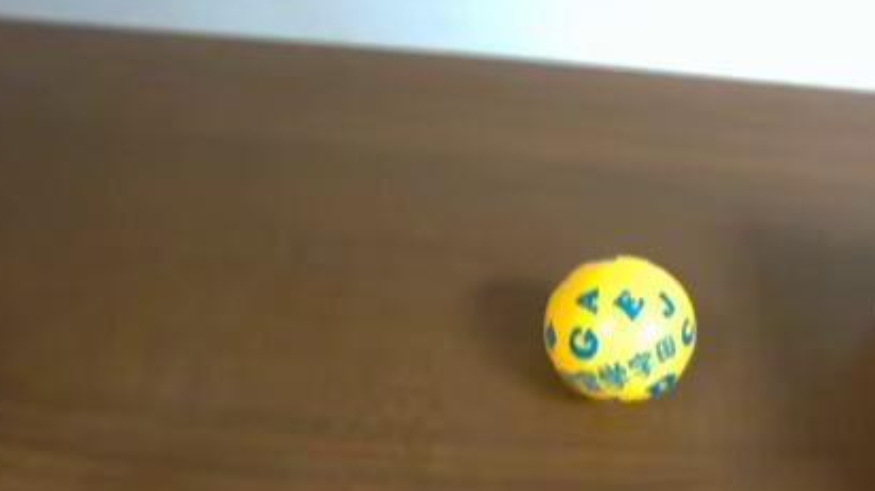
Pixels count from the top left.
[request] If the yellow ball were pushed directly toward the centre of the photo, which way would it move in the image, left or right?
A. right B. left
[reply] B. left
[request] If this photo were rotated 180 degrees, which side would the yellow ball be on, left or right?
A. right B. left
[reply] B. left
